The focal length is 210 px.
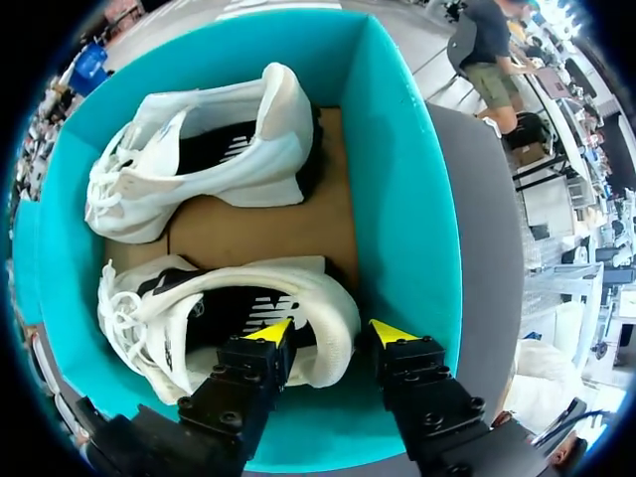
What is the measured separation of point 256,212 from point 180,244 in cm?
9.6

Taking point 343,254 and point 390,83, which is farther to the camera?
point 343,254

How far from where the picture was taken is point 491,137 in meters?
0.26

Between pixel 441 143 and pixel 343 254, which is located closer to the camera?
pixel 343 254

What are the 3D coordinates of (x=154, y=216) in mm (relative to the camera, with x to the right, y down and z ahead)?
(-162, -26, 139)

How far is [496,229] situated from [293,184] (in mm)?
294

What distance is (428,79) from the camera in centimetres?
119.2

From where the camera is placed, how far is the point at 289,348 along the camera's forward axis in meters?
0.10

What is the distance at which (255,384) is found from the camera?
62 millimetres

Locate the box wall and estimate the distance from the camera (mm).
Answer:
[397,200], 117 mm

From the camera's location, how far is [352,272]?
206 mm

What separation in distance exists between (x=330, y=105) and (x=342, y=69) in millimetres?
62

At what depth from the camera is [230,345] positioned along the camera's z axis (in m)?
0.08

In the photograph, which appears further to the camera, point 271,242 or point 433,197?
point 271,242

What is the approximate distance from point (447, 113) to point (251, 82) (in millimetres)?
299

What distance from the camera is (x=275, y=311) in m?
0.15

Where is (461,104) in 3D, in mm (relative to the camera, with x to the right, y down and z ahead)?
(1094, -1181, 1221)

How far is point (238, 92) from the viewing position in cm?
11.6
